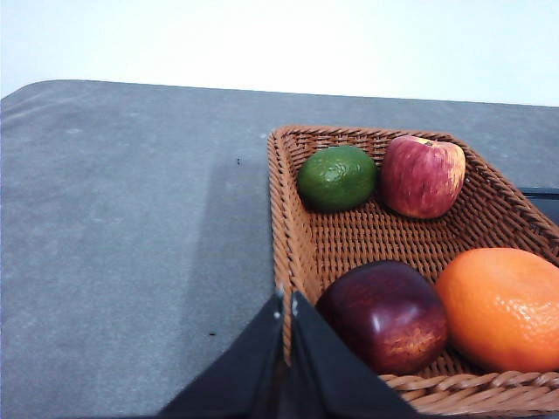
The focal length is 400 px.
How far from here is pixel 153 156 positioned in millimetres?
462

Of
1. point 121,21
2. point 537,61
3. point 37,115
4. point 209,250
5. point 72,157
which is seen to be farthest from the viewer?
point 537,61

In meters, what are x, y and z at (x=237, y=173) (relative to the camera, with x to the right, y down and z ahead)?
(-0.060, -0.040, 0.444)

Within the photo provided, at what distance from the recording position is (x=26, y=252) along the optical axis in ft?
1.008

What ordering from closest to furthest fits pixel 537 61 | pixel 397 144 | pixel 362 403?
1. pixel 362 403
2. pixel 397 144
3. pixel 537 61

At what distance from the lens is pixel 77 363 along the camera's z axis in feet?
0.759

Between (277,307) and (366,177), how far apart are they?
25.1cm

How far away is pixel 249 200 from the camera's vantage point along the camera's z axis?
398 mm

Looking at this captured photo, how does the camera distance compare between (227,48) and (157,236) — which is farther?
(227,48)

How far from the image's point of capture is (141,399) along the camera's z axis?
21.7 cm

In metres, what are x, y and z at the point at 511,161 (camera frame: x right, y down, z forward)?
(0.291, -0.062, 0.527)

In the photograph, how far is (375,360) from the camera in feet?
0.623

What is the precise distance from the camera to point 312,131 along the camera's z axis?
39.9cm

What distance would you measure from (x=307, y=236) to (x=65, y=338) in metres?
0.174

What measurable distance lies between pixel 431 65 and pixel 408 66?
41 millimetres

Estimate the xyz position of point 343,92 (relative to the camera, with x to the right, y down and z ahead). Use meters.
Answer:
(0.096, -0.212, 0.719)

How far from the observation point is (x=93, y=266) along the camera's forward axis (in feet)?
0.987

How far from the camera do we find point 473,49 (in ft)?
2.266

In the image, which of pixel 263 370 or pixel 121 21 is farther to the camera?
pixel 121 21

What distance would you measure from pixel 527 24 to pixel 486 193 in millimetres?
506

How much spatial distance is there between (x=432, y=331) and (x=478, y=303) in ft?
0.116

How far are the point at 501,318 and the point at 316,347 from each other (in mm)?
155

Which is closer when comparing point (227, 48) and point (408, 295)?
point (408, 295)
